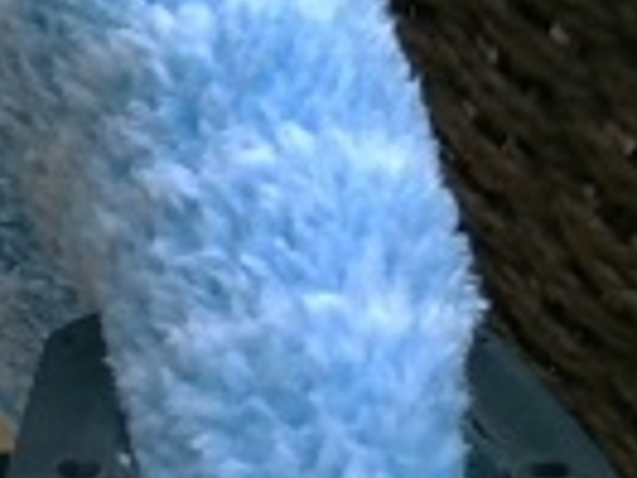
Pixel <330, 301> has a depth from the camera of 3.1 in.
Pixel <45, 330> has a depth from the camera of 3.8 in.
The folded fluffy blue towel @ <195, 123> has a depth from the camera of 3.1 in.
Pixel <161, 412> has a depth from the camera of 3.0 in.
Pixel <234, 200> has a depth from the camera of 3.1 in.
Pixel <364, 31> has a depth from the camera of 3.4 in.
